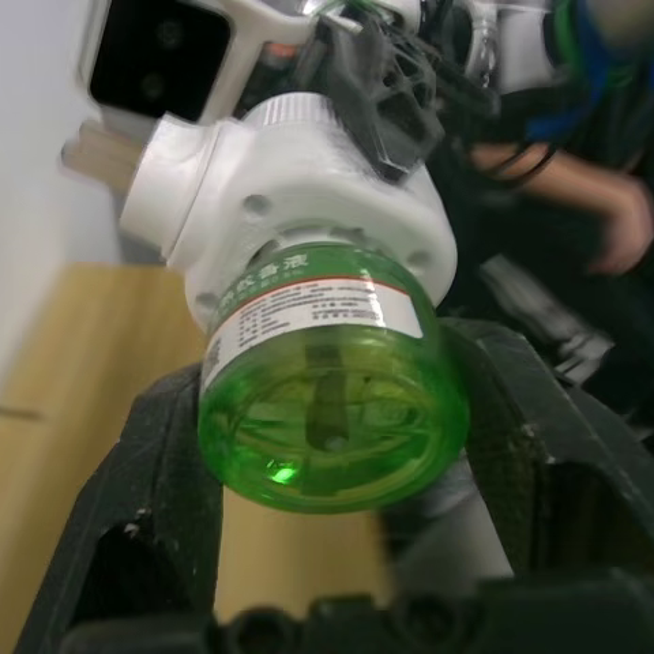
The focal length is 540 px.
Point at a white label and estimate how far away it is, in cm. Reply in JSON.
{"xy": [318, 303], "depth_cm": 8.1}
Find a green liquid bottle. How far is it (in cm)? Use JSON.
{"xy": [303, 436], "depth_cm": 8.5}
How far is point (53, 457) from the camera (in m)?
0.403
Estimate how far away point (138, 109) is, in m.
0.158
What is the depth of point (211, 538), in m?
0.081
